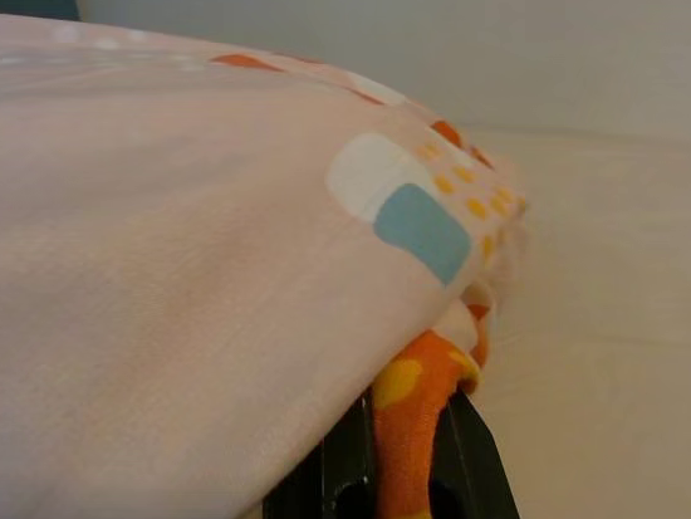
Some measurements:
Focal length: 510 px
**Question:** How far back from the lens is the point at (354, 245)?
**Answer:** 8.0 cm

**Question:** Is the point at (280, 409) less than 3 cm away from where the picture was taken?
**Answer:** no

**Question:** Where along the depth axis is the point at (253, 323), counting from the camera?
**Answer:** 6.7 cm

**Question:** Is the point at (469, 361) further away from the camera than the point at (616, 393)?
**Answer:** no

